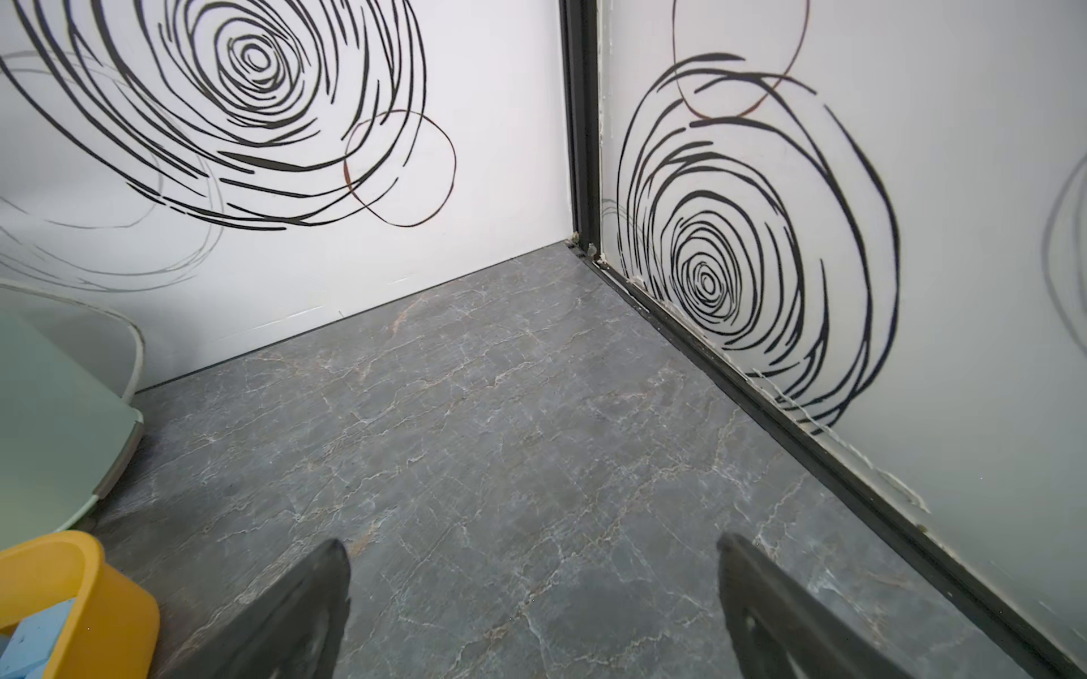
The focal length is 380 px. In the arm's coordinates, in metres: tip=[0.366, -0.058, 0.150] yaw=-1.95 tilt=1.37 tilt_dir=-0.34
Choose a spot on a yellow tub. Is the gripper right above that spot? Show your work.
Yellow tub: at (126, 632)
Where the gripper would land: below the image
Gap right in the image ~ -0.236 m
Gap up in the image ~ 0.022 m
Image right, in the arm's axes = (cos(yaw), sin(yaw)) = (cos(-1.95), sin(-1.95)) = (-0.370, -0.929)
Image up, in the arm's axes = (-sin(yaw), cos(yaw)) = (0.929, -0.370)
Move = gap right * image right + gap up * image up = -0.236 * (-0.370, -0.929) + 0.022 * (0.929, -0.370) = (0.108, 0.211) m
Target = tip + move = (0.366, -0.058) + (0.108, 0.211) = (0.474, 0.153) m
Distance to move = sqrt(0.108**2 + 0.211**2) = 0.237 m
Lined up (within 0.02 m)? 0.237 >= 0.02, so no
